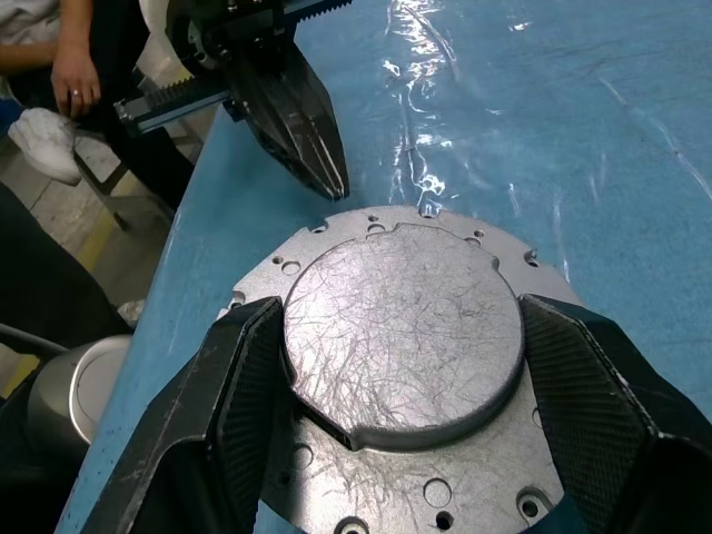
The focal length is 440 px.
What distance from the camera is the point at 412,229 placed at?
0.373 feet

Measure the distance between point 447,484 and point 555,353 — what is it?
3.1 cm

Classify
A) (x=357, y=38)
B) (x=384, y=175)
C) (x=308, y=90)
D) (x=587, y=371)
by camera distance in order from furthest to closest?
1. (x=357, y=38)
2. (x=384, y=175)
3. (x=308, y=90)
4. (x=587, y=371)

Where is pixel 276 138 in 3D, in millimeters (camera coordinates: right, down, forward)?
(-28, -50, 168)

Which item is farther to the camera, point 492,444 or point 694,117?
point 694,117

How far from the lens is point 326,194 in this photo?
0.165 meters

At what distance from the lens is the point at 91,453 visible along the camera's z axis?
0.159 m

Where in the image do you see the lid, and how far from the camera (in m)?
(401, 335), 0.094 m

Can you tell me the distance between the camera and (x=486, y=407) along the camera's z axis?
0.083 metres

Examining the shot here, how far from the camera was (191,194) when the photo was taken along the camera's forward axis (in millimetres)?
247

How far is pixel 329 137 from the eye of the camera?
0.169 m

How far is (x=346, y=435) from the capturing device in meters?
0.082

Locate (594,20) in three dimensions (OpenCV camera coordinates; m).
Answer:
(0.146, -0.150, 0.263)

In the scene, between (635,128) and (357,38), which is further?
(357,38)

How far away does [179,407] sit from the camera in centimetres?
6.4

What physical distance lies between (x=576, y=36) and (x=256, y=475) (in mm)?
290

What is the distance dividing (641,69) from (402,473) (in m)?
0.243

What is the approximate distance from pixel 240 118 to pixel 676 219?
0.604 feet
